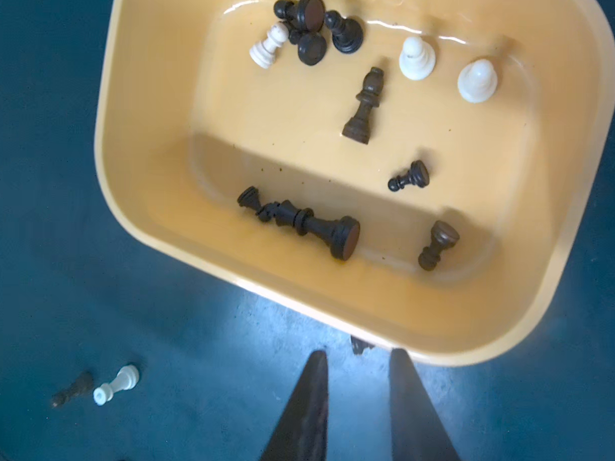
Relative to the gripper, how far over to the left or right is the small cream pawn at (262, 50) (centimeters)?
left: 5.6 cm

depth of the small cream pawn at (262, 50)
(Unit: centimeters)
22.0 cm

In the gripper's own coordinates, how far up or down is the small cream pawn at (262, 50) from its approach axis (centimeters)?
up: 6.1 cm

